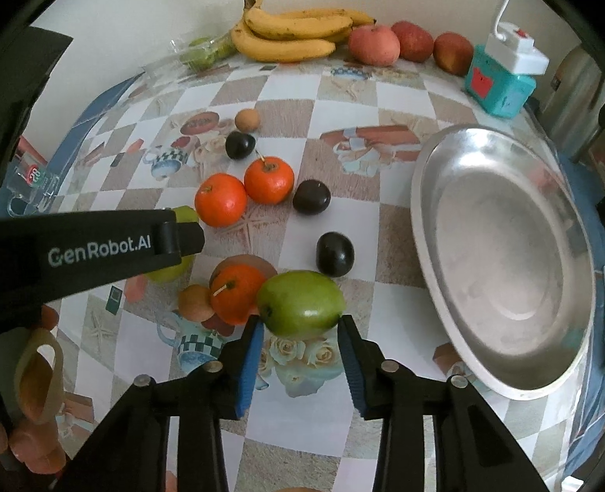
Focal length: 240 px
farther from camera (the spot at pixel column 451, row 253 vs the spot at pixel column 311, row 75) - The spot at pixel column 311, row 75.
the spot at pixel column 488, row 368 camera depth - 10.1 cm.
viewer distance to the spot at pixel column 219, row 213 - 15.7 cm.
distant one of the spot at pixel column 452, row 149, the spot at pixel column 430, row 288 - The spot at pixel column 452, row 149.
